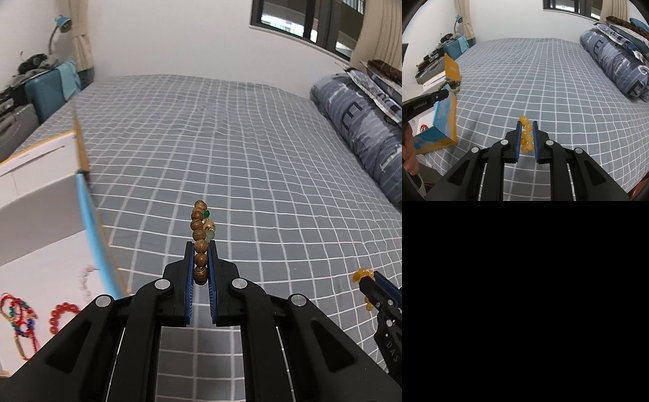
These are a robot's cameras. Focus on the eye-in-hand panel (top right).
The surface at x=552, y=41 is at a depth of 34 inches.
Along the camera's viewing axis, the surface at x=523, y=102 is 13 inches out.
The picture puts the surface at x=539, y=113 at a depth of 12 inches.
